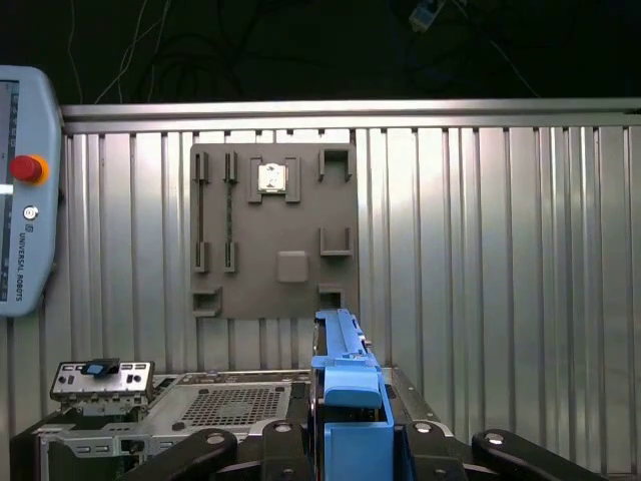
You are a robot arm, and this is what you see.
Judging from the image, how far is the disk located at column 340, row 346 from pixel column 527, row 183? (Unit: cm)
44.6 centimetres.
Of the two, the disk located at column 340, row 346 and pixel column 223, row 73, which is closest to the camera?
The disk located at column 340, row 346.
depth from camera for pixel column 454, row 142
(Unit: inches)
19.8 inches.
